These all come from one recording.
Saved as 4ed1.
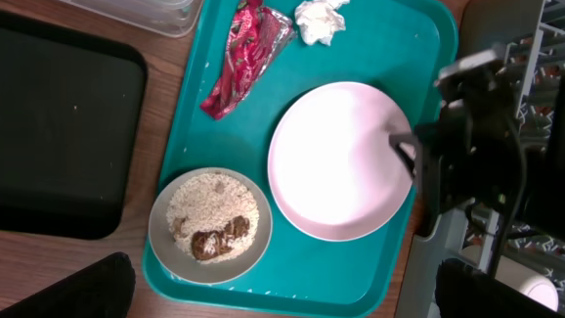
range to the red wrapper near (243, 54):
13.0 inches
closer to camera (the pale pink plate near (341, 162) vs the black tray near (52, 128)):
The black tray
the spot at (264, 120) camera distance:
14.2 inches
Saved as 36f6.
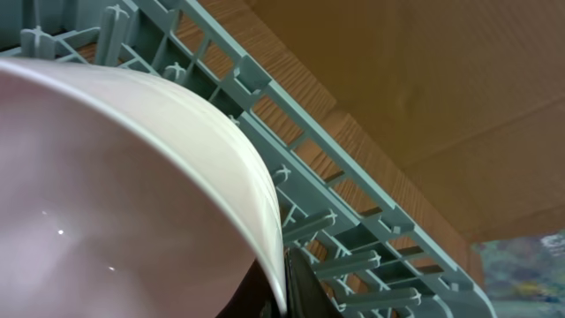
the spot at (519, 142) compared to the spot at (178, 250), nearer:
The spot at (178, 250)
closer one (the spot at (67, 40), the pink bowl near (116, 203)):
The pink bowl near (116, 203)
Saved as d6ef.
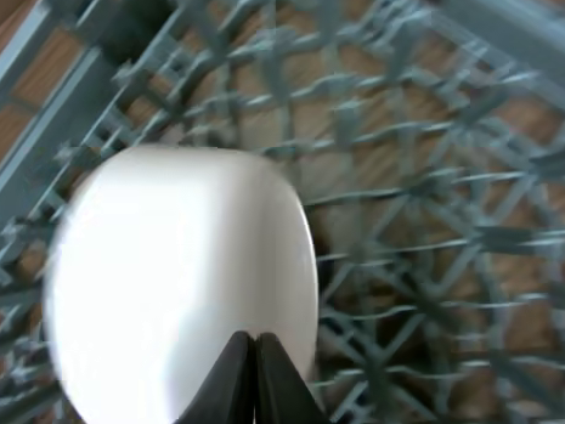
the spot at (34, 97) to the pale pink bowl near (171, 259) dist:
6.7 inches
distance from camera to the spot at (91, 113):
10.0 inches
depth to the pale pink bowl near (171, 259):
4.7 inches
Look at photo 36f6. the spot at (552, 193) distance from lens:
16.4 inches
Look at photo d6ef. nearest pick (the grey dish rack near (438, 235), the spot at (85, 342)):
The spot at (85, 342)
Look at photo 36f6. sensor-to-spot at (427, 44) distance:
14.9 inches
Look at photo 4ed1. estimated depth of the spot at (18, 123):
12.1 inches
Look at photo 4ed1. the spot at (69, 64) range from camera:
12.2 inches
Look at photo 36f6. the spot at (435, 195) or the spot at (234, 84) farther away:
The spot at (435, 195)
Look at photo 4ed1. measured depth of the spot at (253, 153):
14.3 inches
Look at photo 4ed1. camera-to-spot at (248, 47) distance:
13.0 inches
